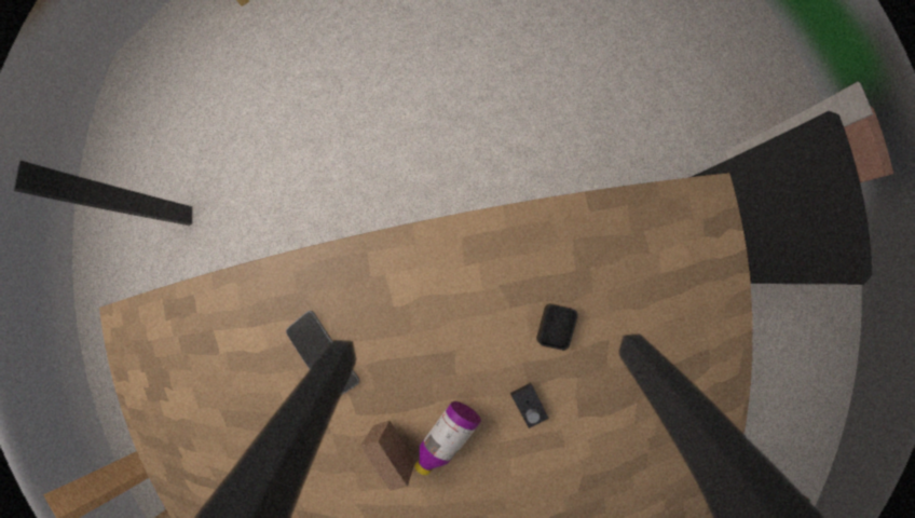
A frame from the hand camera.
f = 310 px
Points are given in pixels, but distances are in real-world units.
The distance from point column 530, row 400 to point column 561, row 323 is 138 mm.
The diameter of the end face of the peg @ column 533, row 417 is 19 mm.
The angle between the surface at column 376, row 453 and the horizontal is 0°.
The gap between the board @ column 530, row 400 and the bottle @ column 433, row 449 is 60 mm.
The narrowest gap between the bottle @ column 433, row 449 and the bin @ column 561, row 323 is 154 mm.
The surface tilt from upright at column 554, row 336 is 90°.
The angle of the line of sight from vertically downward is 4°.
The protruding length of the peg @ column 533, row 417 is 16 mm.
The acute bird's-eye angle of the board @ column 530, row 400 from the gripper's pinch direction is 63°.
